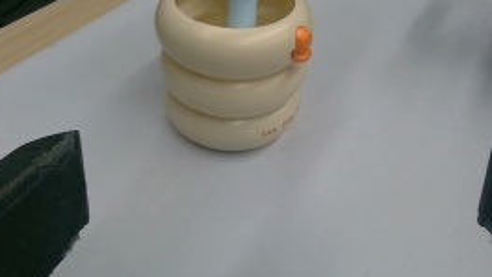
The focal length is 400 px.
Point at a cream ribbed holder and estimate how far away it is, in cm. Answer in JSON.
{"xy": [234, 69], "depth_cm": 24.0}
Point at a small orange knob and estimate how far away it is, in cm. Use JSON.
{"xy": [303, 51], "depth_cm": 24.7}
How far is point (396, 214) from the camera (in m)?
0.27
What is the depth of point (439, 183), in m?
0.29
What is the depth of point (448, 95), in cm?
36.1
